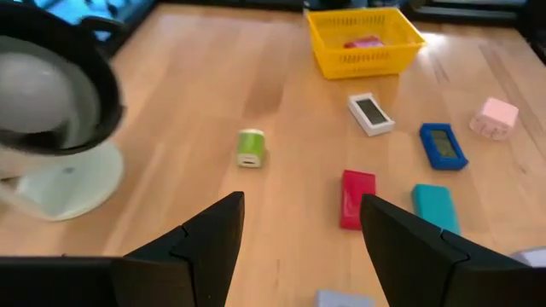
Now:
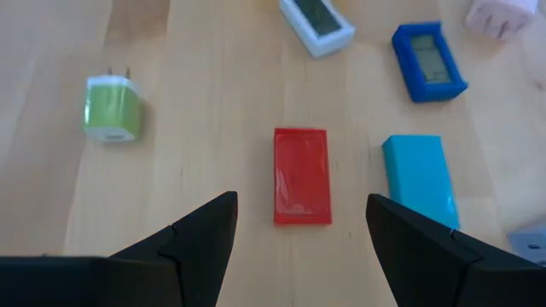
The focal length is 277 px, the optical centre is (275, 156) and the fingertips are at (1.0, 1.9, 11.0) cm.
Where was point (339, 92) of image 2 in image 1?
[383, 157]
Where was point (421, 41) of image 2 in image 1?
[438, 133]
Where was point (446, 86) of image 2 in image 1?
[454, 160]
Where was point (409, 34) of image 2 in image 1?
[429, 129]
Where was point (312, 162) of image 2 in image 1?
[366, 190]
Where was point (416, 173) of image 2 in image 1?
[433, 207]
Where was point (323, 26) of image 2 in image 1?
[375, 119]
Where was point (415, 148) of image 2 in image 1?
[432, 193]
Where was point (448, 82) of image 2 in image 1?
[455, 158]
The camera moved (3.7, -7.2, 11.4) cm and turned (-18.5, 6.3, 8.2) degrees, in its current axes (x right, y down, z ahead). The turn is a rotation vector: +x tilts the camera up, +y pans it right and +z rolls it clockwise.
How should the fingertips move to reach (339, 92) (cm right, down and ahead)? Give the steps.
In image 1: (383, 157)
Lens distortion: small
Without the rotation = (383, 157) rotated by (18.5, -6.3, -8.2) degrees = (347, 52)
Disparity in y = 52 - 92 = -40 px
Pixels from centre = 52 - 156 = -104 px
Depth = (focal length × move down - pixels from centre × move ahead) / disparity = (277 × (-7.2) - (-104) × 11.4) / (-40) = (-1994.4 - (-1185.6)) / (-40) = -808.8 / (-40) = 20.2 cm
Right of the camera = (x - centre x) × depth / focal length = (339 - 275) × 20.2 / 277 = 4.7 cm
Down from the camera = (y - centre y) × depth / focal length = (92 - 156) × 20.2 / 277 = -4.7 cm
From the fingertips = (right, down, depth) - fingertips = (4.7, -4.7, 20.2) - (1.0, 1.9, 11.0) = (3.7, -6.6, 9.2) cm
Would the fingertips close on that exact spot? no
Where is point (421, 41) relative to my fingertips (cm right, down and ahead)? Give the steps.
In image 1: (438, 133)
Lens distortion: small, but the point shifts too little to triangulate reliably
Depth ≈ 21.4 cm
Right of the camera ≈ 11.4 cm
Down from the camera ≈ -9.0 cm
From the fingertips = (right, down, depth) - fingertips = (11.4, -9.0, 21.4) - (1.0, 1.9, 11.0) = (10.4, -10.9, 10.4) cm
Would the fingertips close on that exact spot? no
